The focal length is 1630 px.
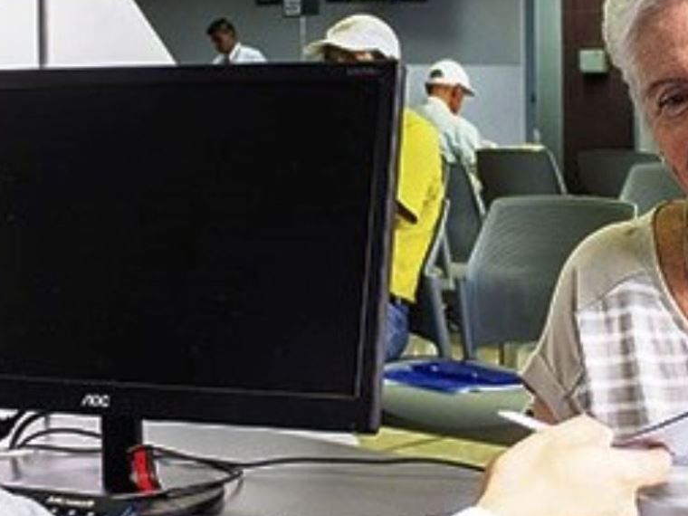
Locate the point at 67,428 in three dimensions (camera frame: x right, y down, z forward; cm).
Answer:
(-31, 19, 185)

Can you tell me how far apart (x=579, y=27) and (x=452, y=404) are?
10.0 m

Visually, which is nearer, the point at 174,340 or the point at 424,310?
the point at 174,340

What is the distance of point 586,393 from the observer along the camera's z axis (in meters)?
1.74

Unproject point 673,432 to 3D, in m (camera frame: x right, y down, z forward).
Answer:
(0.23, 0.12, 1.19)

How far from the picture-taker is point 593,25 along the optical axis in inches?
457

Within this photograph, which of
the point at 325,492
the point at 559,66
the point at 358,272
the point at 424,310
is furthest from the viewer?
the point at 559,66

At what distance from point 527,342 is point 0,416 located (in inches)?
79.3

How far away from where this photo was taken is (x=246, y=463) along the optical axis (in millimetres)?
1656

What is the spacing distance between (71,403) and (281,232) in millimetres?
240

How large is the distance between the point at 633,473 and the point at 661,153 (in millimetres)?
805

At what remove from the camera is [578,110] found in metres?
11.6

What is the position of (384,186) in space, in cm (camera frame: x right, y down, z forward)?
(3, -6, 125)

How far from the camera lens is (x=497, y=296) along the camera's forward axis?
3.65 metres

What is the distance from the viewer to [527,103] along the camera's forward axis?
38.0ft

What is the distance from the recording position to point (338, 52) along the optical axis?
5.52 meters

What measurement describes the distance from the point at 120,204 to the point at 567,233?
2428mm

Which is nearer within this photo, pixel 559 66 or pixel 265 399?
pixel 265 399

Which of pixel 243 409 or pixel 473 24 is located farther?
pixel 473 24

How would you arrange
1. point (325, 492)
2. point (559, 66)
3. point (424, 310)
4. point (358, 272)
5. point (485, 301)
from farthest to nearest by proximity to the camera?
1. point (559, 66)
2. point (424, 310)
3. point (485, 301)
4. point (325, 492)
5. point (358, 272)

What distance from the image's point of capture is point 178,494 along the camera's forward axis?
1454mm

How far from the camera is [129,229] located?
1.36m

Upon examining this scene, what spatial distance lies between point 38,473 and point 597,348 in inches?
23.2
